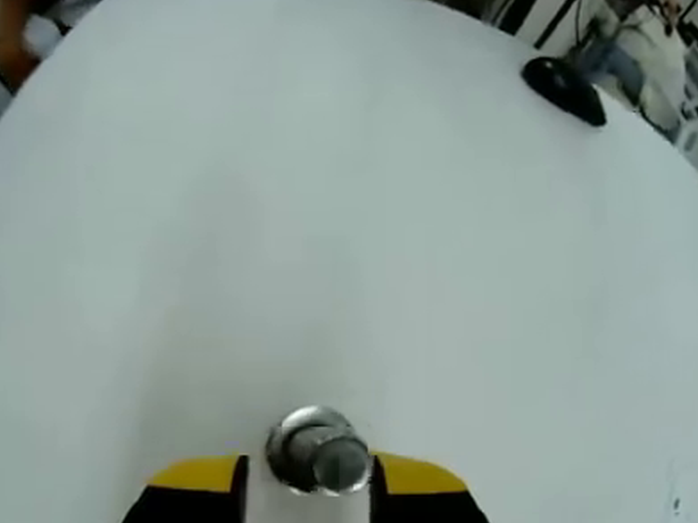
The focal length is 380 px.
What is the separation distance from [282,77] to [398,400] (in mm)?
214

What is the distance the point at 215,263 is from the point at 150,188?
5.9cm

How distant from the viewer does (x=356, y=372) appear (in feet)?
0.554

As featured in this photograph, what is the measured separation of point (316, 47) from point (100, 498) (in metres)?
0.319

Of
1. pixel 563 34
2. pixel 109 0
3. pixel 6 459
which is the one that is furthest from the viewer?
pixel 563 34

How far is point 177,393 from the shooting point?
5.68 inches

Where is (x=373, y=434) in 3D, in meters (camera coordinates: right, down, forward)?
(0.013, 0.078, 0.159)

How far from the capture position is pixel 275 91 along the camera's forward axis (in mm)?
229

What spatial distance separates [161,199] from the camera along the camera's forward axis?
18.0 centimetres

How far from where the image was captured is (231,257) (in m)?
0.176

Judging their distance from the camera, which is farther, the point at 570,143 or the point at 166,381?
the point at 570,143

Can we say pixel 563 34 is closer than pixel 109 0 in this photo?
No

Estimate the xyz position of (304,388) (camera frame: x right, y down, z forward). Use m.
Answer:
(-0.019, 0.056, 0.160)

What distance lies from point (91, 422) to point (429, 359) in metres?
0.163

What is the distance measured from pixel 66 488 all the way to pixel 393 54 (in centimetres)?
35.8

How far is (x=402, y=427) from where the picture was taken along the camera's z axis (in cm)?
16.3

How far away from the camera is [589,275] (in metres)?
0.236

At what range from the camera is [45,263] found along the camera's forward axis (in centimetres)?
14.9

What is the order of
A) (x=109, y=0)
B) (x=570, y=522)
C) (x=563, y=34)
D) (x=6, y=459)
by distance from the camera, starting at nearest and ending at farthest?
(x=6, y=459) → (x=570, y=522) → (x=109, y=0) → (x=563, y=34)

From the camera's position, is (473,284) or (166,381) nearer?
(166,381)

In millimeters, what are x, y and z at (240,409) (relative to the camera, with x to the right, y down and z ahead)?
(-46, 64, 149)

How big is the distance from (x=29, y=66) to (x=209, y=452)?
61.0 cm

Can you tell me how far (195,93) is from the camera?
215 mm
